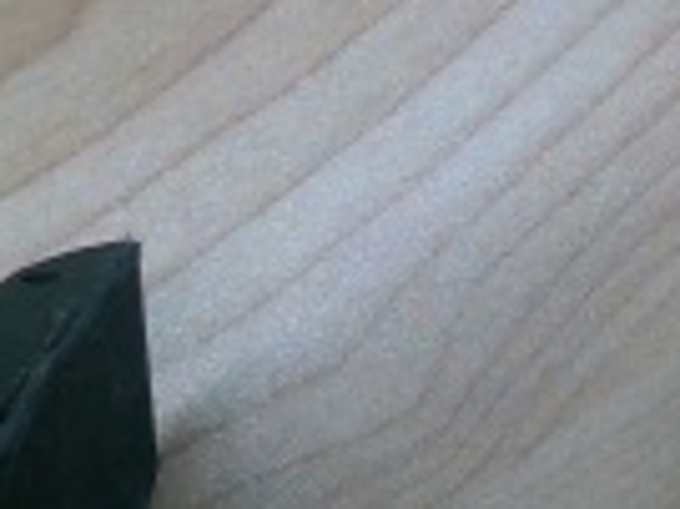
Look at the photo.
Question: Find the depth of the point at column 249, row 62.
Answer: 5.1 in.

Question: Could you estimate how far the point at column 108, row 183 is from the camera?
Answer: 4.8 in.

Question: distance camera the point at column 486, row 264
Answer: 4.5 in.

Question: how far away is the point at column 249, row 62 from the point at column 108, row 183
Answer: 0.9 in.

